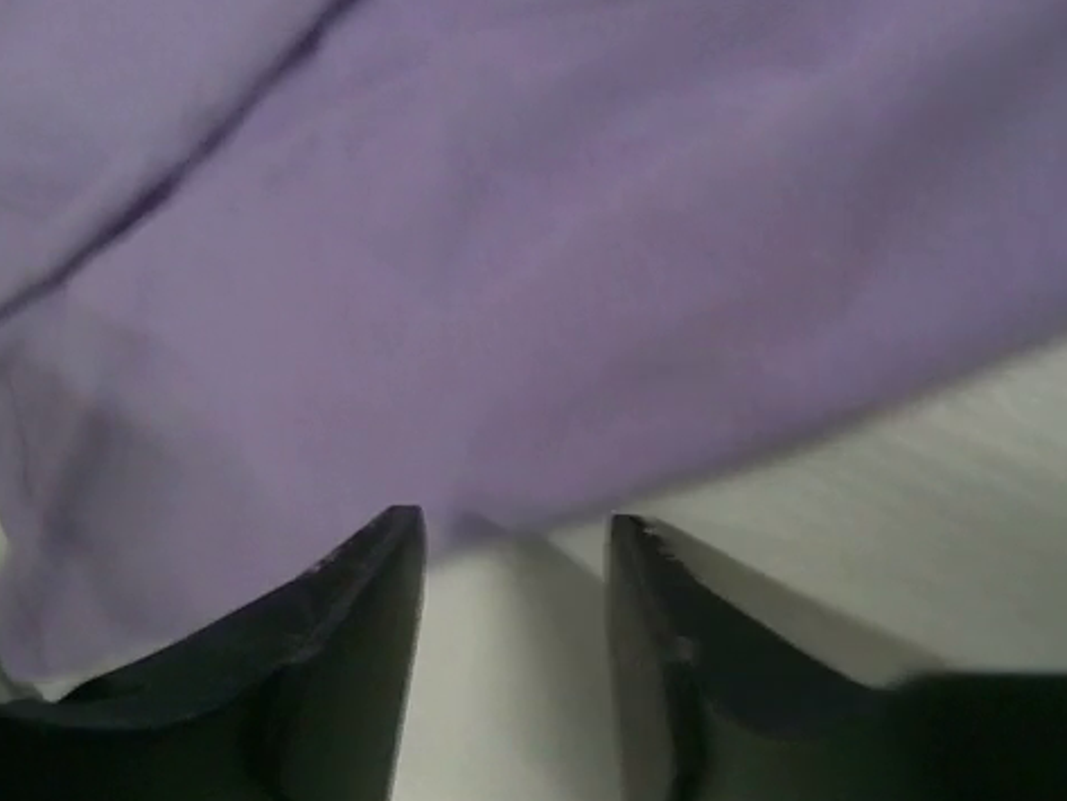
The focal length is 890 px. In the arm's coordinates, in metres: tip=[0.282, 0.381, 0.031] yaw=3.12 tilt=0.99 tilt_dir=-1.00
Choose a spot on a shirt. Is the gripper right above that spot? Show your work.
Shirt: at (616, 183)
Spot straight below the gripper: (563, 527)
Offset right in the image ≈ 0.012 m
Offset up in the image ≈ 0.059 m
Image right, in the arm's axes = (cos(yaw), sin(yaw)) = (cos(3.12), sin(3.12)) = (-1.000, 0.022)
Image up, in the arm's axes = (-sin(yaw), cos(yaw)) = (-0.022, -1.000)
Move = offset right × image right + offset up × image up = 0.012 × (-1.000, 0.022) + 0.059 × (-0.022, -1.000) = (-0.013, -0.059) m
New position = tip + move = (0.282, 0.381) + (-0.013, -0.059) = (0.269, 0.322) m
Length of the move = √((-0.013)² + (-0.059)²) = 0.060 m
Lined up (within 0.02 m)? 0.060 ≥ 0.02, so no
